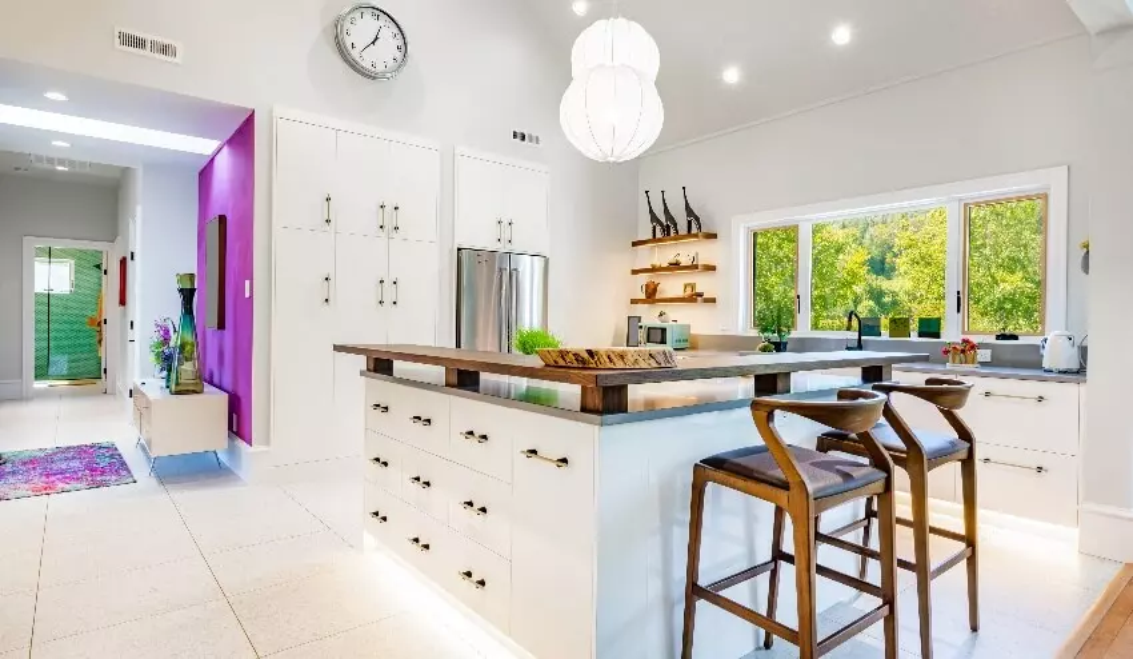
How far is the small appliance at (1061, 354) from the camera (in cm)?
346.1
